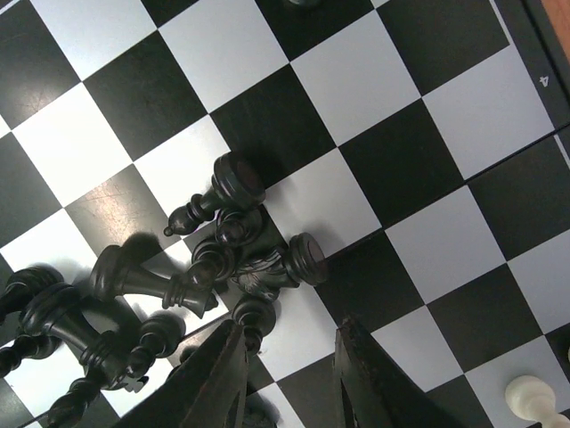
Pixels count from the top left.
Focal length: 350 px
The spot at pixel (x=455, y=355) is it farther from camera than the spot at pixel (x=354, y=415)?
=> Yes.
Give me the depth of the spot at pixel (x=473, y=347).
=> 5.0in.
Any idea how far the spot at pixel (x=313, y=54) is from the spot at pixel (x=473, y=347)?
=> 4.6in.
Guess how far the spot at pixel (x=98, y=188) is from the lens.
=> 4.8in.
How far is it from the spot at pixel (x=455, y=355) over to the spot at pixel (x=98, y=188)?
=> 5.6in.
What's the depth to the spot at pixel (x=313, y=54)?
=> 4.4in.
